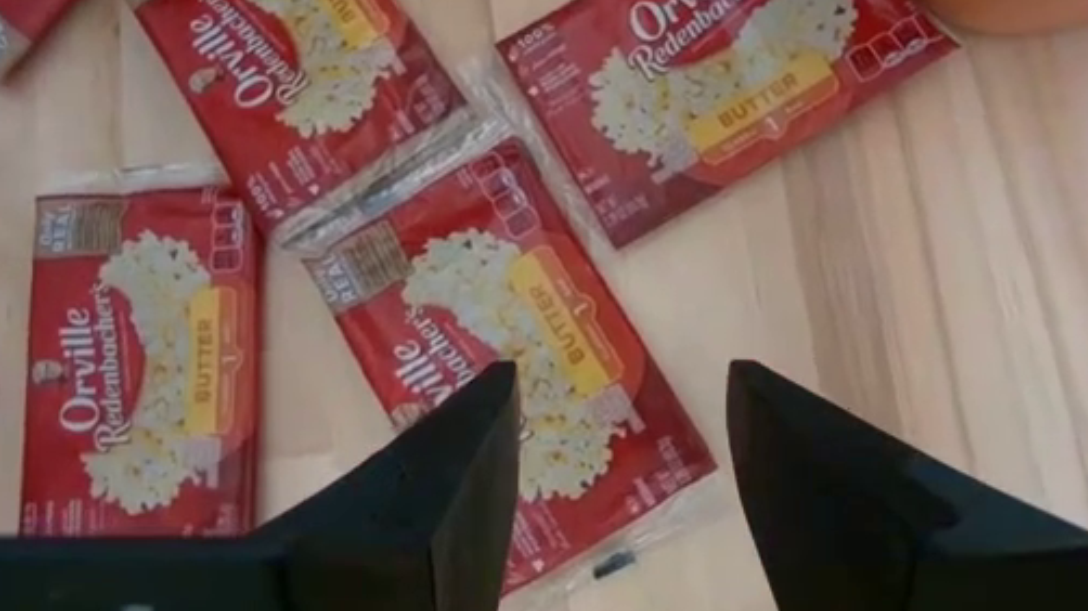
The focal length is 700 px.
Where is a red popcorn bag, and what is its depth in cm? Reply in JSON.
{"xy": [144, 358], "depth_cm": 29.6}
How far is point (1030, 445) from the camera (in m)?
0.265
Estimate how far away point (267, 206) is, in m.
0.303
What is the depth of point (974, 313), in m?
0.274
